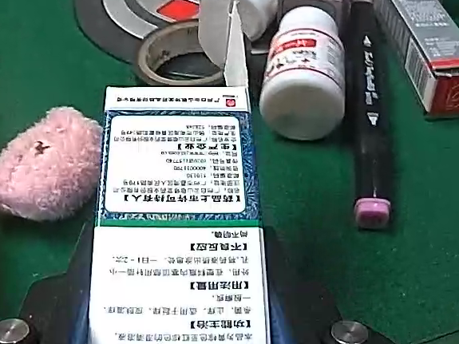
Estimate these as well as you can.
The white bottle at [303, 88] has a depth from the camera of 7.4 inches.
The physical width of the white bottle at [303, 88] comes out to 1.3 inches.
